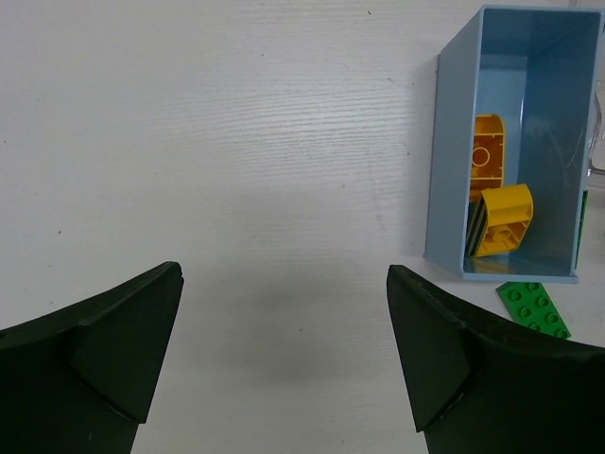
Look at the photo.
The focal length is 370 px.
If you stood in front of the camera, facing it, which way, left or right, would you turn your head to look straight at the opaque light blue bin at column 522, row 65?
left

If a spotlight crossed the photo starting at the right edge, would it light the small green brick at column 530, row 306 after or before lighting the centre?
before

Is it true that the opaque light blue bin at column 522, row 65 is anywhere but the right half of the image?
no

